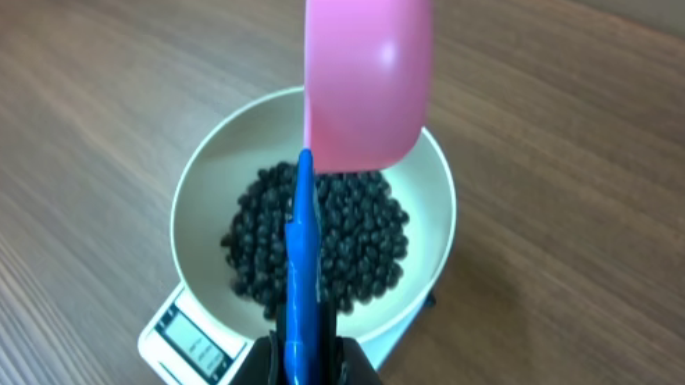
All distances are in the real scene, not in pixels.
Query: I'm wondering how far the spot at column 384, row 242 is from the spot at column 361, row 189. No need to be exact.
Result: Approx. 40 mm.
Query: Let me know whether the spot at column 384, row 242 is farther from the camera than 600 mm. Write 1 for yes and 0 for no.
Result: 0
Query: What depth does the camera see the spot at column 153, row 214 at? No need to be exact.
Result: Approx. 389 mm.
Query: What's the straight distance from the spot at column 153, row 214 over to the spot at column 43, row 323? No need to be exact.
Result: Approx. 126 mm.
Query: Estimate the distance between the camera and the spot at column 361, row 189. No need to be exact.
Result: Approx. 314 mm.
Query: Give me the depth of the spot at column 457, row 99. No need to be exact.
Result: Approx. 401 mm.
